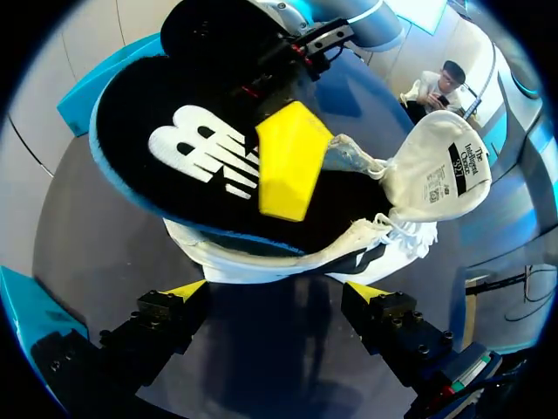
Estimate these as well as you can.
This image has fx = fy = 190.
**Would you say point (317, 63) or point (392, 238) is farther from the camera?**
Point (392, 238)

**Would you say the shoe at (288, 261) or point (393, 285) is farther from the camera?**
Point (393, 285)

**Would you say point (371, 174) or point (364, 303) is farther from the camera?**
Point (371, 174)

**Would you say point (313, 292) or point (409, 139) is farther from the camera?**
Point (313, 292)

